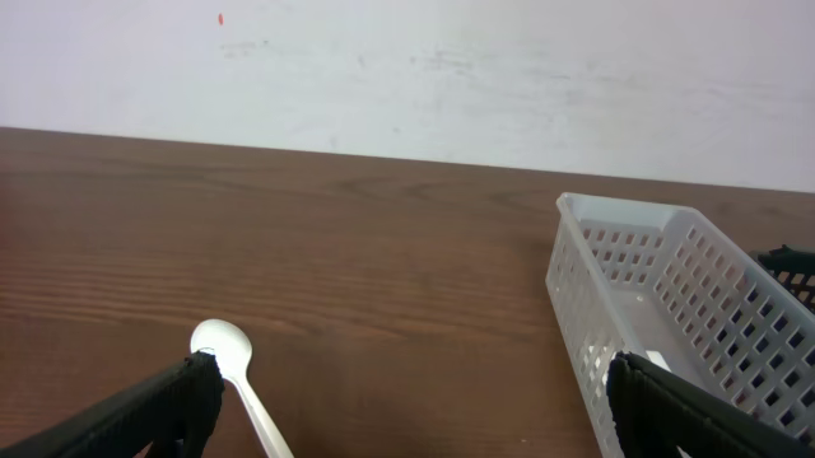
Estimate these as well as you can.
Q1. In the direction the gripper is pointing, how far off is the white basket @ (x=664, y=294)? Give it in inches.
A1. approximately 9.4 inches

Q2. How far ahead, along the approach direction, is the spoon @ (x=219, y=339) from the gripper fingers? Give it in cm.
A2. approximately 16.4 centimeters

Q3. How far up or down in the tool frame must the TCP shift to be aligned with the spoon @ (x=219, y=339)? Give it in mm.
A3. 132 millimeters down

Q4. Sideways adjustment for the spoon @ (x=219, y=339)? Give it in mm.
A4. 140 millimeters left

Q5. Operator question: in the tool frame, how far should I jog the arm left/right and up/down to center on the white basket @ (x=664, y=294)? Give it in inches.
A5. 9.0 inches right, then 5.7 inches down

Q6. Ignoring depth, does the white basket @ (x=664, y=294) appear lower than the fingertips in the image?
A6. no

